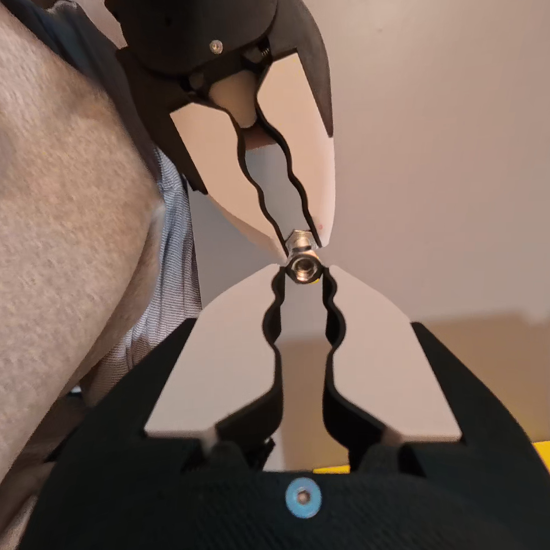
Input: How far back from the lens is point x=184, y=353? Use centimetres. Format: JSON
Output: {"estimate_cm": 8.6}
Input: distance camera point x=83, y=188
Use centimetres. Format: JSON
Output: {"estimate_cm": 26.1}
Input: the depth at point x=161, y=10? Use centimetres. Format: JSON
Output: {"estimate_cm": 14.8}
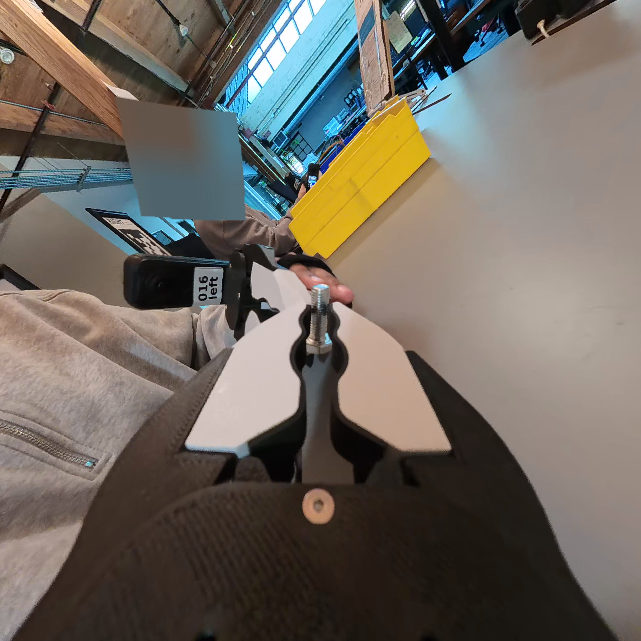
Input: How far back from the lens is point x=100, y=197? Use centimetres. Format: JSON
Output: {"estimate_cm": 377.0}
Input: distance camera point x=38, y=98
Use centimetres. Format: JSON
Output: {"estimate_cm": 286.2}
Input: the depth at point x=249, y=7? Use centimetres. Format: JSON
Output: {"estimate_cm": 426.4}
